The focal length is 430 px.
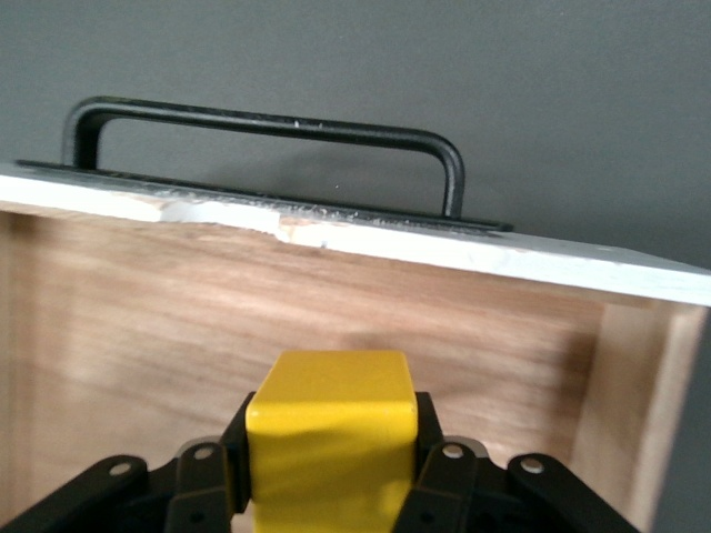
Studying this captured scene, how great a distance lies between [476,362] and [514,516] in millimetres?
103

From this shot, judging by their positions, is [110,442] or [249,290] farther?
[110,442]

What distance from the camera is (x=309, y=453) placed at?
11.7 centimetres

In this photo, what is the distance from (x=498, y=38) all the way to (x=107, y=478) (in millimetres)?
293

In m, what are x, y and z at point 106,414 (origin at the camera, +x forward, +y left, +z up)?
(0.231, 0.137, -0.080)

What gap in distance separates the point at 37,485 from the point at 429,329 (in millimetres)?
244

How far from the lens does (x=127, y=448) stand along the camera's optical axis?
233mm

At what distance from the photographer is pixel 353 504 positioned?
11.9 centimetres

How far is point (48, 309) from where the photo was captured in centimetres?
22.2

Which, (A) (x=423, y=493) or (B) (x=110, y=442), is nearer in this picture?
(A) (x=423, y=493)

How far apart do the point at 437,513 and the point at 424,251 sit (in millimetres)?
68

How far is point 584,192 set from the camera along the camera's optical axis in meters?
0.28

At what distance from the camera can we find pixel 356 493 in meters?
0.12

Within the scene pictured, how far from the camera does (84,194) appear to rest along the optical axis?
0.14 meters

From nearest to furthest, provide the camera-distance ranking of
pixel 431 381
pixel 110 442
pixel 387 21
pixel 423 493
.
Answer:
pixel 423 493
pixel 431 381
pixel 110 442
pixel 387 21

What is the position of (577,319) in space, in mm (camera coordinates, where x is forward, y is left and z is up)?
(192, -98, -23)

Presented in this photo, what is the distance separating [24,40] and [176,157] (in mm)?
133

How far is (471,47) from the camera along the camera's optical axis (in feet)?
0.88

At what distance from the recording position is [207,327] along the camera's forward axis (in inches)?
8.41

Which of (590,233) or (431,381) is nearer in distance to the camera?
(431,381)

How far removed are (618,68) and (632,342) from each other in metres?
0.19

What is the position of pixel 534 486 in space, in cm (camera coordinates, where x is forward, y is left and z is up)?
(9.9, -4.1, -5.1)

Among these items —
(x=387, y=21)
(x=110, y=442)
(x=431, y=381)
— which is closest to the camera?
(x=431, y=381)
